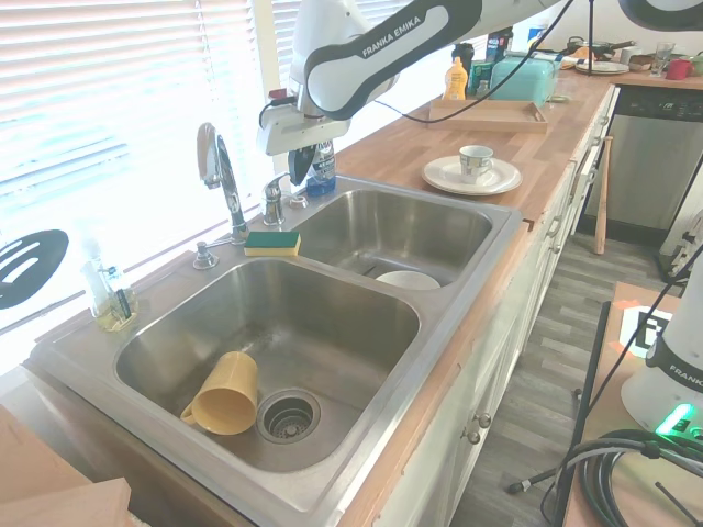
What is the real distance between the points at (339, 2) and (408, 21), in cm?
16.1
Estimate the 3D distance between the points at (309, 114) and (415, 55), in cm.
24.8
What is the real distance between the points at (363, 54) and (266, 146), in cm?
25.2
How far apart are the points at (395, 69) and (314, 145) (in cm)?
30.3
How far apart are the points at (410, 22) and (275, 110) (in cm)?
28.1
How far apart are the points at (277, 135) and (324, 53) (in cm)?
19.3
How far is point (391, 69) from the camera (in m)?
0.55
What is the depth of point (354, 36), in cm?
64.7
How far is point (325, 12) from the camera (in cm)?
62.7
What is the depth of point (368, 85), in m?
0.57
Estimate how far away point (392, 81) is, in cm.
67.0
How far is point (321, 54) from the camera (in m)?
0.58
